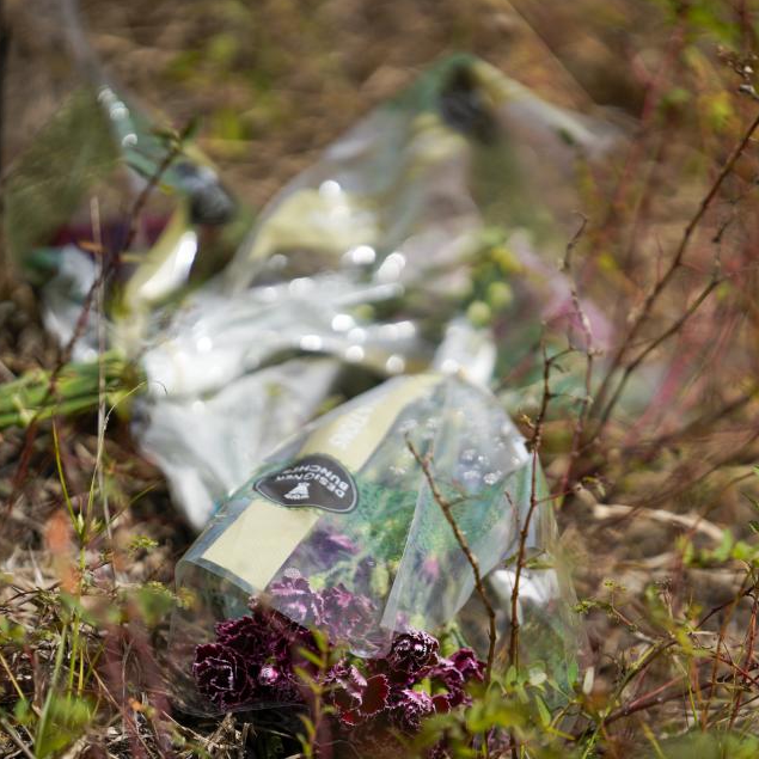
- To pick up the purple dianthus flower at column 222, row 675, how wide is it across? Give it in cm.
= 4.6
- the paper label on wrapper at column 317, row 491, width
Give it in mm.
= 49
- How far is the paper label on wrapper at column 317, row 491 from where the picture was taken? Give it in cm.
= 99.7
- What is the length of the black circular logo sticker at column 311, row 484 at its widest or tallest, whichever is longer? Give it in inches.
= 2.7
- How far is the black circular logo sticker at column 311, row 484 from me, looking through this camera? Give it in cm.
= 100.2
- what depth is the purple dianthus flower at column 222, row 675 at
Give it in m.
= 0.920
